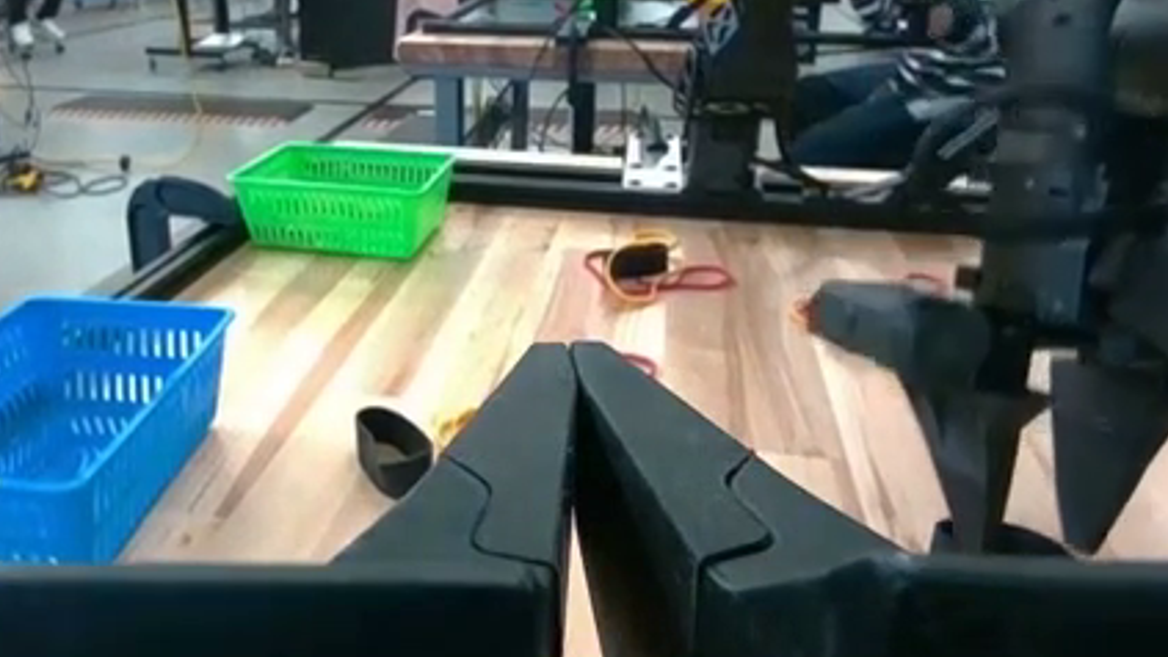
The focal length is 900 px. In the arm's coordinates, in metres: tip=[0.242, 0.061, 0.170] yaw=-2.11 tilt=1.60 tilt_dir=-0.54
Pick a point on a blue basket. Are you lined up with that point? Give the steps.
Blue basket: at (6, 448)
Going straight down, the gripper lands: below the picture
Offset right in the picture ≈ -0.241 m
Offset up in the picture ≈ 0.263 m
Picture right, in the arm's axes = (cos(yaw), sin(yaw)) = (cos(-2.11), sin(-2.11)) = (-0.513, -0.858)
Picture up, in the arm's axes = (-sin(yaw), cos(yaw)) = (0.858, -0.513)
Move = offset right * picture right + offset up * picture up = -0.241 * (-0.513, -0.858) + 0.263 * (0.858, -0.513) = (0.349, 0.072) m
Goal = tip + move = (0.242, 0.061) + (0.349, 0.072) = (0.591, 0.133) m
Distance to move = sqrt(0.349^2 + 0.072^2) = 0.356 m
Lined up (within 0.02 m)? 0.356 >= 0.02, so no
